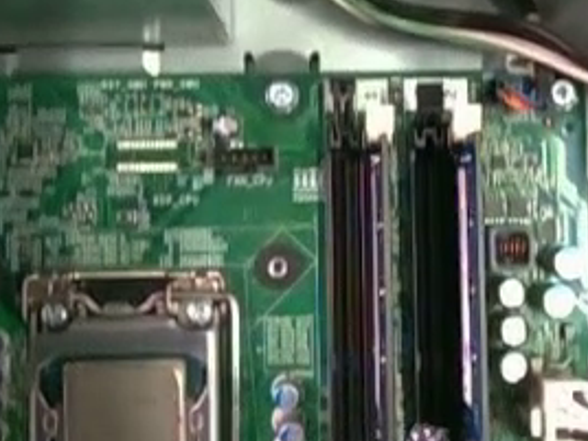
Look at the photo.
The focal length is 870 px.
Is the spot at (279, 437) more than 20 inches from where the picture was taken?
no
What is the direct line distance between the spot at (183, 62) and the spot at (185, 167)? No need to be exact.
3 centimetres
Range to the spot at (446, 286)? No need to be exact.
21 centimetres
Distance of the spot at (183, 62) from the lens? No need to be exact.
23 centimetres
